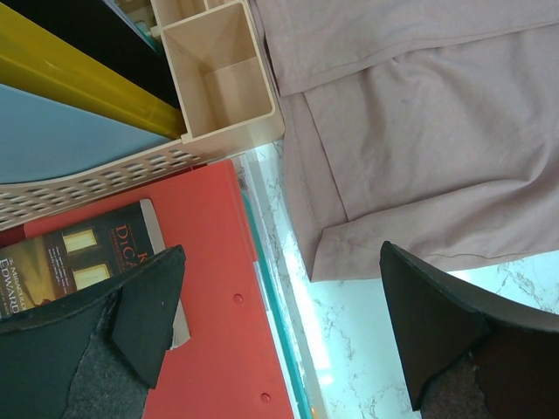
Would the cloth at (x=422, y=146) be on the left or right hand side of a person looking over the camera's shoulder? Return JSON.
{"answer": "right"}
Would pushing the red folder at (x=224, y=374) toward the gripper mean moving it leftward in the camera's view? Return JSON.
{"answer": "no"}
